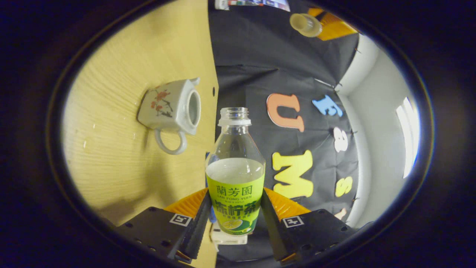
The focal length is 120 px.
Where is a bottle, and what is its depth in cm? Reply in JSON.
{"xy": [235, 161], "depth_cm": 10.5}
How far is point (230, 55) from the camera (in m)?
0.718
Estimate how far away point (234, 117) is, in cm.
11.2
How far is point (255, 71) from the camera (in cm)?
87.0
